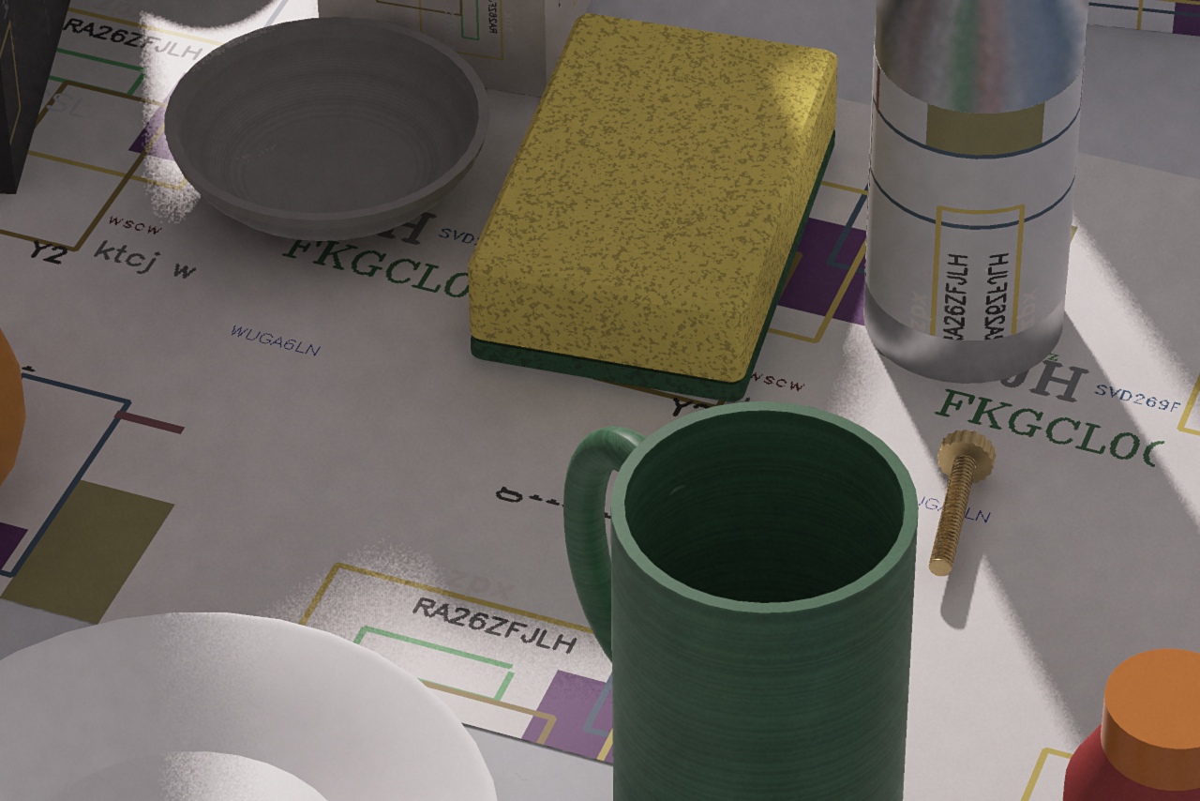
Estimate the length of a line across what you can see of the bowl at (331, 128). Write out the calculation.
True size ~ 8.7 cm
Opposite edges: (164, 128), (487, 128)
Size in pixels = 487 - 164 = 323 px
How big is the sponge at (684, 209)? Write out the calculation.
True size ~ 8.3 cm
Opposite edges: (505, 179), (804, 230)
Size in pixels = sqrt((804 - 505)**2 + (230 - 179)**2) = 303 px
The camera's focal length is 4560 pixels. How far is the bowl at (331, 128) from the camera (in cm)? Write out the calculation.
Depth = focal length * true size / size in pixels = 4560 * 8.7 / 323 = 122.8 cm
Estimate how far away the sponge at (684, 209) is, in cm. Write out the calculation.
Depth = focal length * true size / size in pixels = 4560 * 8.3 / 303 = 124.9 cm
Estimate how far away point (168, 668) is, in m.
1.099
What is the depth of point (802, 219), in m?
1.234
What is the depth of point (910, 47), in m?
1.128
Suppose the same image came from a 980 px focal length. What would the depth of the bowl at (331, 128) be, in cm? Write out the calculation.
Depth = focal length * true size / size in pixels = 980 * 8.7 / 323 = 26.4 cm
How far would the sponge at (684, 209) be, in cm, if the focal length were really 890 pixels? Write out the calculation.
Depth = focal length * true size / size in pixels = 890 * 8.3 / 303 = 24.4 cm
